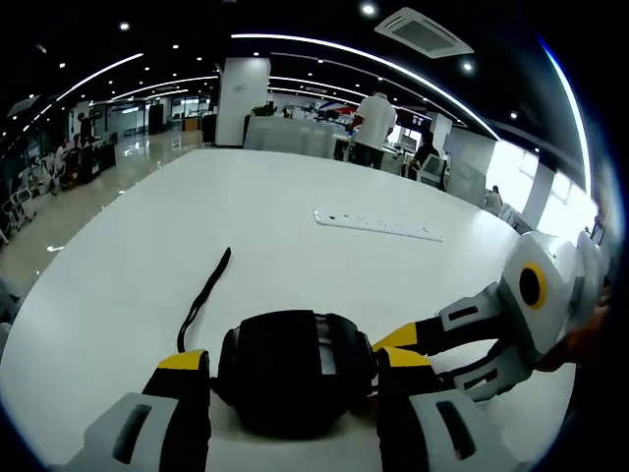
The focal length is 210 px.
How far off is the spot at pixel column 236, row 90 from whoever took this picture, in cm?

It's 403.8 cm away.

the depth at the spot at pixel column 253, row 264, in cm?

It's about 23.9 cm away.

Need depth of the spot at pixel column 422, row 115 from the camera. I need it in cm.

Approximately 282.7 cm.

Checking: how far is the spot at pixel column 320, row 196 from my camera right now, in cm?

About 45.0 cm.

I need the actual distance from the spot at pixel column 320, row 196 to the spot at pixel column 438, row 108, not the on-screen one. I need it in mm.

7220 mm or so.

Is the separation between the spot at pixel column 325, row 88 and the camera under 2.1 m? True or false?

False.

